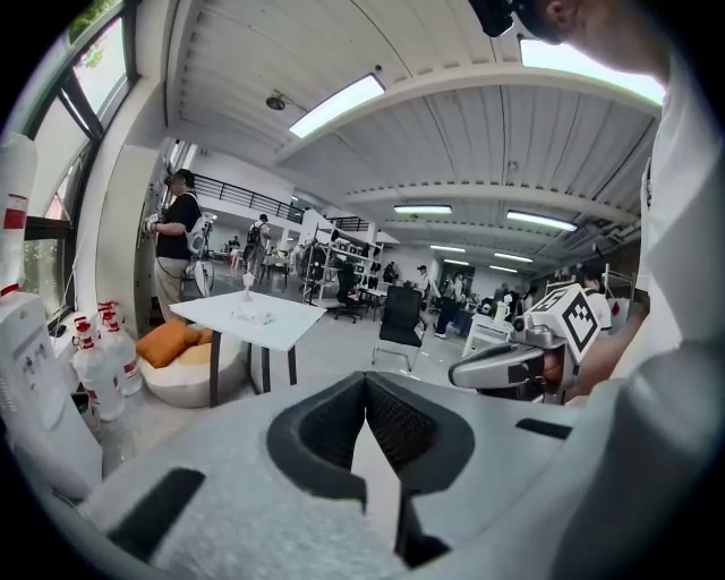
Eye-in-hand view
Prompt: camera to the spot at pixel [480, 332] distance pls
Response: Roughly 202.9 centimetres from the viewpoint.

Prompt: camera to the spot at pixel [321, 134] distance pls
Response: Roughly 171.3 centimetres from the viewpoint.

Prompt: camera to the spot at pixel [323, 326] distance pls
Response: Roughly 296.1 centimetres from the viewpoint.

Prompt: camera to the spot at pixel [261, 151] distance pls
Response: Roughly 222.1 centimetres from the viewpoint.

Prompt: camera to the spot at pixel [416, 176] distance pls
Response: Roughly 259.6 centimetres from the viewpoint.

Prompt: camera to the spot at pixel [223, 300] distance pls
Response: Roughly 91.3 centimetres from the viewpoint.

